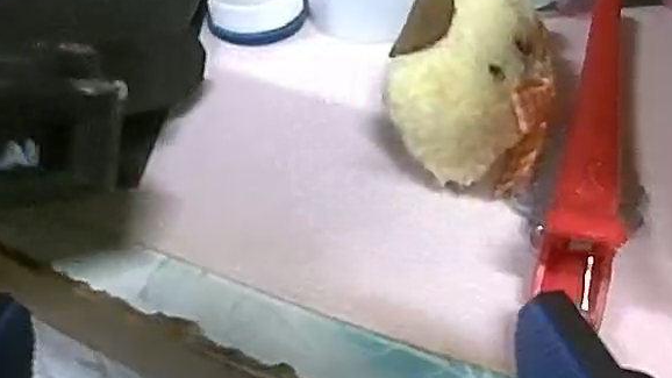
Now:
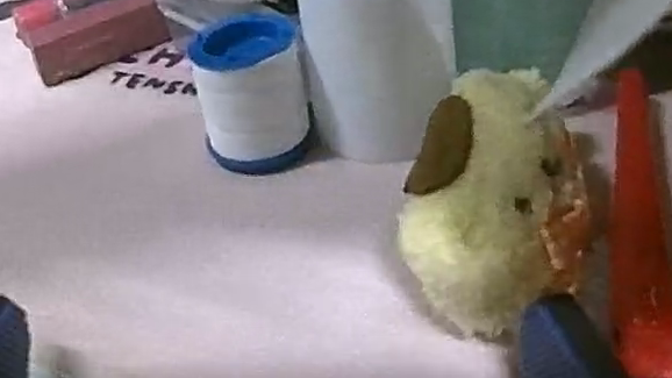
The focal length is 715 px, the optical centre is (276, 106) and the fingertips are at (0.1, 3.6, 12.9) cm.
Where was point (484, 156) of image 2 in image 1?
[464, 25]
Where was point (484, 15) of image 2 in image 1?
out of view
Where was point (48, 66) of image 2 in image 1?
out of view
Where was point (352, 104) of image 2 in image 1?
out of view
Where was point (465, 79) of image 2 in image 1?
out of view
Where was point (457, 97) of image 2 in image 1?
out of view
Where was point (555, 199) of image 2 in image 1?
[525, 72]
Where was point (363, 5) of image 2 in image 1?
out of view
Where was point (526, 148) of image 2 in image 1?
[501, 24]
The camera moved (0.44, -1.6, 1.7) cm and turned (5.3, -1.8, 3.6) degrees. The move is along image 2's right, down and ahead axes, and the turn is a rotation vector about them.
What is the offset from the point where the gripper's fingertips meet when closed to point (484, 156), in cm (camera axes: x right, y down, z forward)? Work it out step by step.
In image 1: (464, 25)
Lens distortion: small
Corrected for the turn = (464, 25) rotated by (-5.3, 1.8, -3.6) degrees = (483, 79)
Shift in y = 79 - 156 = -77 px
Pixels from centre = 79 - 106 = -27 px
Depth = (focal length * move down - pixels from centre * move ahead) / shift = (715 * (-1.6) - (-27) * 1.7) / (-77) = (-1144 - (-45.9)) / (-77) = -1098.1 / (-77) = 14.3 cm
Right of the camera ~ 4.3 cm
Down from the camera ~ 1.0 cm
From the fingertips = (right, down, depth) - fingertips = (4.3, 1.0, 14.3) - (0.1, 3.6, 12.9) = (4.2, -2.6, 1.4) cm
Is that point where the fingertips would close? no
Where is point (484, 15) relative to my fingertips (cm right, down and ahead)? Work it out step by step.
In image 1: out of view, so can't triangulate
Depth ~ 18.1 cm
Right of the camera ~ 5.4 cm
Down from the camera ~ -2.4 cm
From the fingertips = (right, down, depth) - fingertips = (5.4, -2.4, 18.1) - (0.1, 3.6, 12.9) = (5.3, -6.0, 5.2) cm
Is that point where the fingertips would close? no
